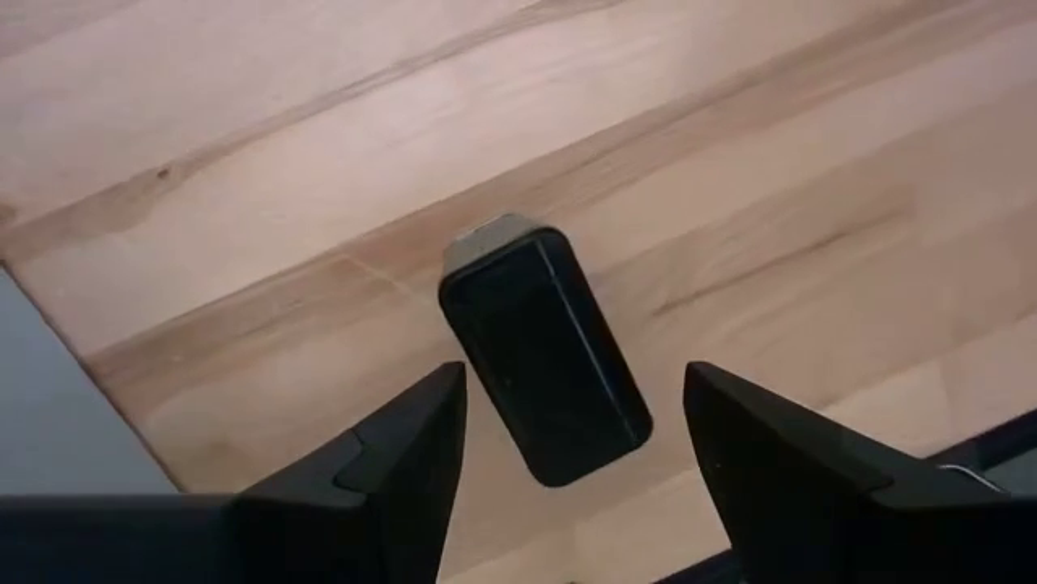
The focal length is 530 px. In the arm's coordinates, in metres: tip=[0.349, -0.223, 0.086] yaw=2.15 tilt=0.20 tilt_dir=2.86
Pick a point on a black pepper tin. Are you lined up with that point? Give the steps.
Black pepper tin: at (543, 357)
Spot straight below the gripper: (562, 373)
Error right in the picture ~ -0.004 m
Error up in the picture ~ 0.004 m
Picture right, in the arm's axes = (cos(yaw), sin(yaw)) = (cos(2.15), sin(2.15)) = (-0.547, 0.837)
Picture up, in the arm's axes = (-sin(yaw), cos(yaw)) = (-0.837, -0.547)
Move = error right * picture right + error up * picture up = -0.004 * (-0.547, 0.837) + 0.004 * (-0.837, -0.547) = (-0.001, -0.006) m
Target = tip + move = (0.349, -0.223) + (-0.001, -0.006) = (0.348, -0.229) m
Distance to move = sqrt((-0.001)**2 + (-0.006)**2) = 0.006 m
Lined up (within 0.02 m)? 0.006 < 0.02, so yes
